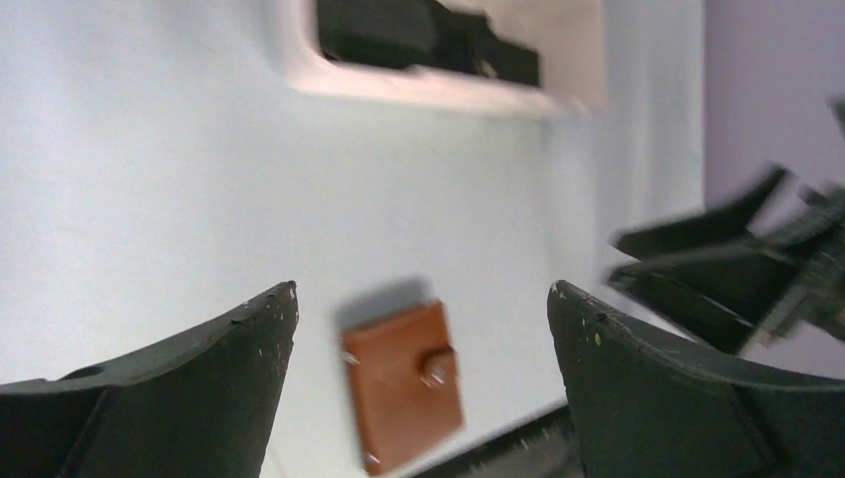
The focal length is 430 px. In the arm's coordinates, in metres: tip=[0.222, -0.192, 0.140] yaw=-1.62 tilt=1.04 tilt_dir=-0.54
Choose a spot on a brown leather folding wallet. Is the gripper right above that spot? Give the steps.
Brown leather folding wallet: at (400, 353)
Spot straight below the gripper: (280, 271)
Error right in the picture ≈ 0.077 m
Error up in the picture ≈ -0.058 m
Picture right, in the arm's axes = (cos(yaw), sin(yaw)) = (cos(-1.62), sin(-1.62)) = (-0.049, -0.999)
Picture up, in the arm's axes = (-sin(yaw), cos(yaw)) = (0.999, -0.049)
Move = error right × picture right + error up × picture up = 0.077 × (-0.049, -0.999) + (-0.058) × (0.999, -0.049) = (-0.062, -0.074) m
New position = tip + move = (0.222, -0.192) + (-0.062, -0.074) = (0.160, -0.266) m
Length of the move = √((-0.062)² + (-0.074)²) = 0.097 m
Lined up (within 0.02 m)? 0.097 ≥ 0.02, so no
